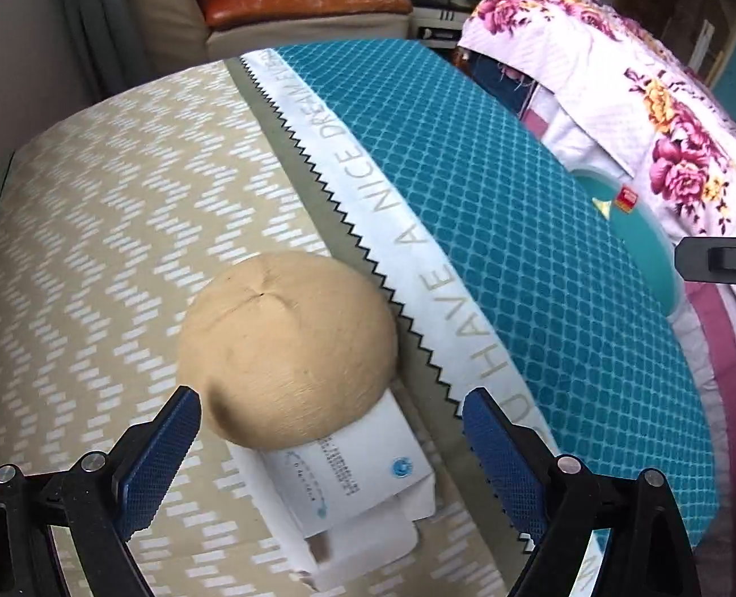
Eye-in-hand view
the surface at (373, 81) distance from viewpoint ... 12 inches
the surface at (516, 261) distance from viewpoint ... 8 inches
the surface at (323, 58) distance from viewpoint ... 12 inches
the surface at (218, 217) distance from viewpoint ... 8 inches
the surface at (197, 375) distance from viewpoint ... 5 inches
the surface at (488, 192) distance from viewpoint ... 9 inches
